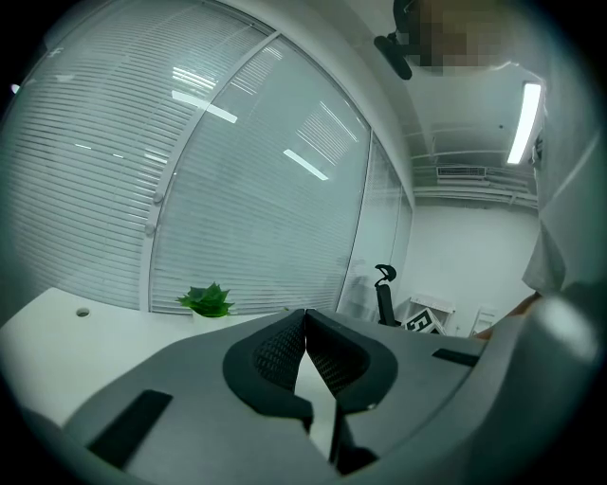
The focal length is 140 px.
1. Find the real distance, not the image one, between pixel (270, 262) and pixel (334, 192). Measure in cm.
57.4 cm.
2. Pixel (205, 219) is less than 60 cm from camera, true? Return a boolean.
True
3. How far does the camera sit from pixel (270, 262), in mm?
643 mm.
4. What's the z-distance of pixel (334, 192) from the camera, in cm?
85.8 cm.
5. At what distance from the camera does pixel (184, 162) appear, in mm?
364 mm.
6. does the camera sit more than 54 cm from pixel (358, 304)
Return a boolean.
True
